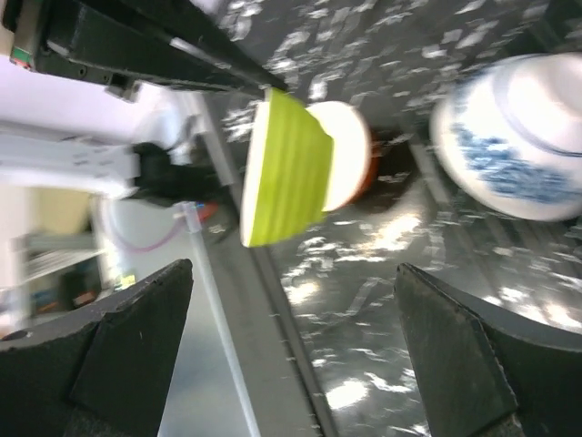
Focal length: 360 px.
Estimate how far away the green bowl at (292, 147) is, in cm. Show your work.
Physical size ≈ 8.7 cm
Edge pixels: (277, 241), (298, 100)
Apparent size = √((298 - 277)² + (241 - 100)²) = 143 px
Distance from the camera = focal length × physical size / apparent size = 360 × 8.7 / 143 = 21.9 cm
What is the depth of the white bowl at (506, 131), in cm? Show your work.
Physical size ≈ 9.6 cm
Edge pixels: (506, 60), (506, 213)
Apparent size = 213 - 60 = 153 px
Distance from the camera = focal length × physical size / apparent size = 360 × 9.6 / 153 = 22.6 cm
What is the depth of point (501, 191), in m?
0.219
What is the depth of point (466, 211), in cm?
32.7
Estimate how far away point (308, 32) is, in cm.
47.3
